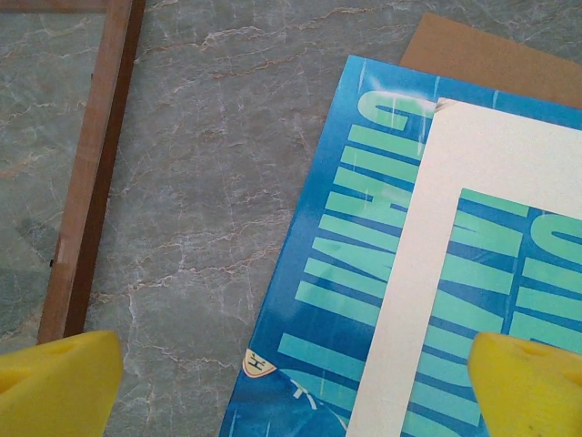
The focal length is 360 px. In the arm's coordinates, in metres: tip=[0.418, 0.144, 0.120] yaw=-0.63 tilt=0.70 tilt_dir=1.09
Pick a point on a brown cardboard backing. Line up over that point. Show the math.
Brown cardboard backing: at (491, 58)
Spot straight below the gripper: (319, 325)
Error right in the picture: about 0.106 m
Error up in the picture: about 0.153 m
Picture right, in the arm's axes = (cos(yaw), sin(yaw)) = (cos(-0.63), sin(-0.63)) = (0.808, -0.589)
Picture up, in the arm's axes = (-sin(yaw), cos(yaw)) = (0.589, 0.808)
Move = error right * picture right + error up * picture up = 0.106 * (0.808, -0.589) + 0.153 * (0.589, 0.808) = (0.176, 0.061) m
Goal = tip + move = (0.418, 0.144) + (0.176, 0.061) = (0.594, 0.205) m
Length of the move = sqrt(0.176^2 + 0.061^2) = 0.186 m
Already lined up (within 0.02 m)? 0.186 >= 0.02, so no
